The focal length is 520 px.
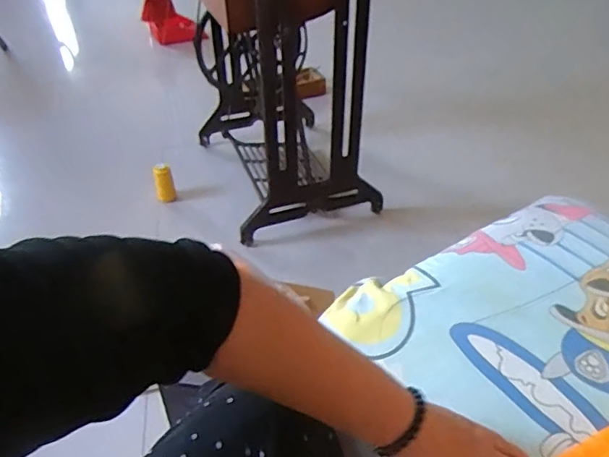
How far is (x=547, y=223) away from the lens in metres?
0.72

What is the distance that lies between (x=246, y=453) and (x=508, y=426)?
9.94 inches

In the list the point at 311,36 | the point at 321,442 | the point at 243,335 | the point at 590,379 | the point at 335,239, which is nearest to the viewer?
the point at 243,335

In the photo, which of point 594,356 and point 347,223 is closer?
point 594,356

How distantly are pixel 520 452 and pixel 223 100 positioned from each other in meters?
1.33

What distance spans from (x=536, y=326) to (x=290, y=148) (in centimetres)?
74.2

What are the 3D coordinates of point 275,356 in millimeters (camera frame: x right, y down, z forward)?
(-22, 98, 391)

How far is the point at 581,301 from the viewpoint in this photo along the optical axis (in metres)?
0.61

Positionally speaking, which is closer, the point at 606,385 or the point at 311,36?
the point at 606,385

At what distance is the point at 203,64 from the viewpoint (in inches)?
57.34

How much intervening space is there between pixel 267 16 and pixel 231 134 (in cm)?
76.6

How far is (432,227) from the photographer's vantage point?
138.6 cm

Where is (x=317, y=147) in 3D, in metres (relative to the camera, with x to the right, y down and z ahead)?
(0.040, -0.259, 1.641)

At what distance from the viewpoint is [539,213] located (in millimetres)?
741

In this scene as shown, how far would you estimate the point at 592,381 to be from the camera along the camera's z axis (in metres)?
0.53

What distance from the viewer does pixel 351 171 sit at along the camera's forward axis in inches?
50.92

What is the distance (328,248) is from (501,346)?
0.83 metres

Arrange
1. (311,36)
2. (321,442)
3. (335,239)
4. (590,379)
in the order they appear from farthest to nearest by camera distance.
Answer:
(311,36)
(335,239)
(590,379)
(321,442)

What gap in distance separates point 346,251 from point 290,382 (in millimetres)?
974

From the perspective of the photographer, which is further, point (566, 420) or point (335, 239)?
point (335, 239)

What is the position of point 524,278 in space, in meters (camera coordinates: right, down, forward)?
(0.273, 0.061, 0.638)

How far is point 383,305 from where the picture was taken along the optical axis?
0.62 m

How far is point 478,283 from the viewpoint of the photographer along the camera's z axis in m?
0.63
